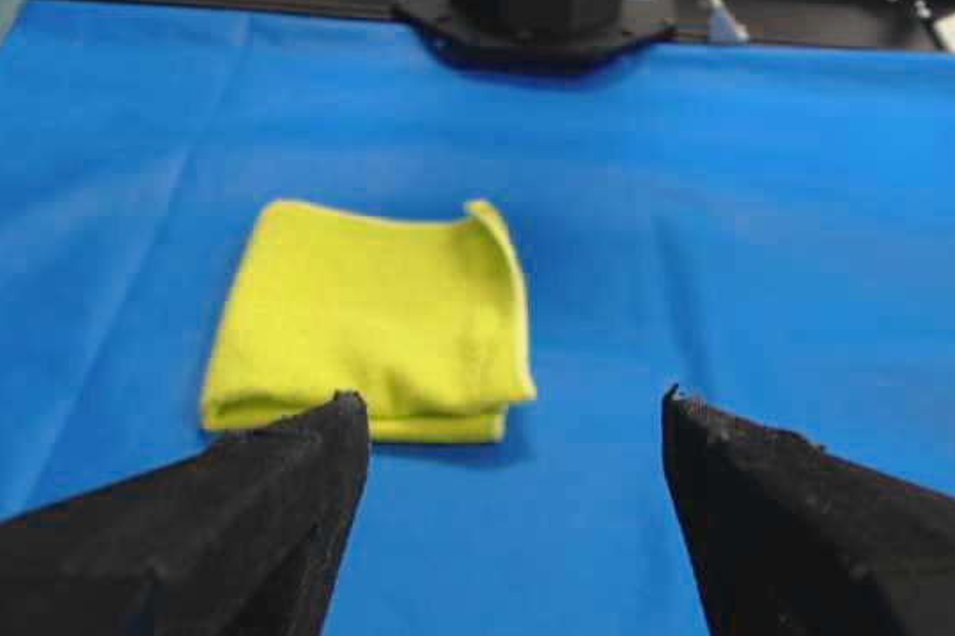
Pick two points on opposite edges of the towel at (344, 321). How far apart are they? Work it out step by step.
Physical span ≈ 14.2 cm
Endpoints: (222, 321), (527, 321)
Span in the image = 527 - 222 = 305 px
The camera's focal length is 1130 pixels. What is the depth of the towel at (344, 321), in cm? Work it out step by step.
Distance from the camera = focal length × physical span / span in the image = 1130 × 14.2 / 305 = 52.6 cm
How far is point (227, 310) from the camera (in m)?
0.530
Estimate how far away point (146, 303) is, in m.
0.559
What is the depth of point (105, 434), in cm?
48.8
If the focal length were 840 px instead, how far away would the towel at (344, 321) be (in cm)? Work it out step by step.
Distance from the camera = focal length × physical span / span in the image = 840 × 14.2 / 305 = 39.1 cm
